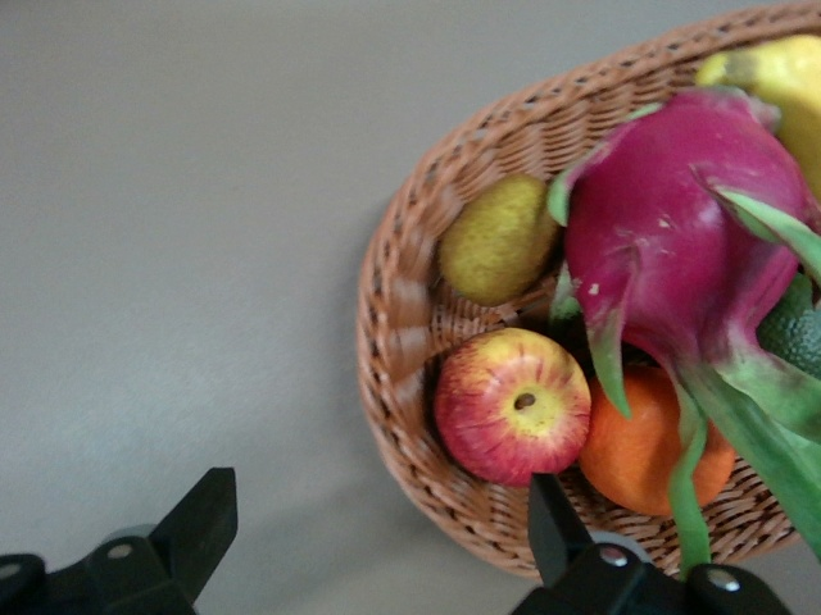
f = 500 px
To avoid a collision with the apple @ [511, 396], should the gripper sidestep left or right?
left
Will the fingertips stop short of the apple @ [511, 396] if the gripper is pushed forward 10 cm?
no
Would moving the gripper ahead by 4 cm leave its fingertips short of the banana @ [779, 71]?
yes
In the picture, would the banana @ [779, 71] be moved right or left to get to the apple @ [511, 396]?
left
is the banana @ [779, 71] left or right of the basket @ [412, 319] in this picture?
right
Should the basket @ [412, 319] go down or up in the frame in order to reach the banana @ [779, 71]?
up
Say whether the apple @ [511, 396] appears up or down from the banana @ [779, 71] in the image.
down
